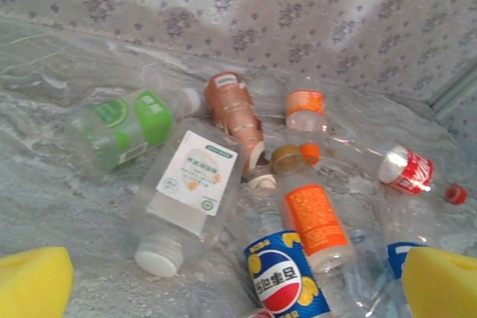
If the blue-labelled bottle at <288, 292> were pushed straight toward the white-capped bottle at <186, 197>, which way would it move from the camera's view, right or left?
left
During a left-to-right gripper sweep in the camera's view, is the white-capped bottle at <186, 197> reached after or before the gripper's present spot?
before
